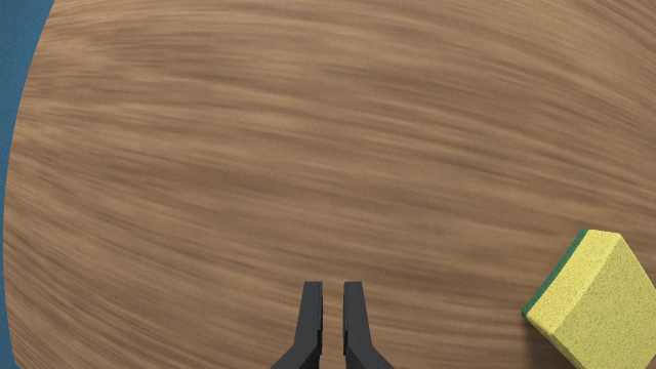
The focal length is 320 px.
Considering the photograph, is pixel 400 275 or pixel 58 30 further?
pixel 58 30

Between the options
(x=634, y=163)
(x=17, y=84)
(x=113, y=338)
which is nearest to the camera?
(x=634, y=163)

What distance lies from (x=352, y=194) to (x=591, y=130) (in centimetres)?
15.0

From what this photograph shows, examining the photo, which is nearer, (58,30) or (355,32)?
(355,32)

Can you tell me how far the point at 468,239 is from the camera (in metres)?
0.153

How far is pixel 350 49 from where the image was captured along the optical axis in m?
0.163

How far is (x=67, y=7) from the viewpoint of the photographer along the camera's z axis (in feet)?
0.636

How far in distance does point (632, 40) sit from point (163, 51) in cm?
32.5

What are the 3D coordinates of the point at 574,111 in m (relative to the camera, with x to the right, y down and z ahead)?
(0.144, -0.043, 0.148)

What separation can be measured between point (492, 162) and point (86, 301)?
0.919ft

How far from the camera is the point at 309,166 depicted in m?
0.164

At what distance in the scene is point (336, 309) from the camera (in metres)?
0.160

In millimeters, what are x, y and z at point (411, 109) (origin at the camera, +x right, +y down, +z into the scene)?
(43, -38, 159)

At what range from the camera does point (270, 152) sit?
0.166 metres

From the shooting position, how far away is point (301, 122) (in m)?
0.165

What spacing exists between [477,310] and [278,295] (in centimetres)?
10.7

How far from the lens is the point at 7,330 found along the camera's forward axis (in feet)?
3.998
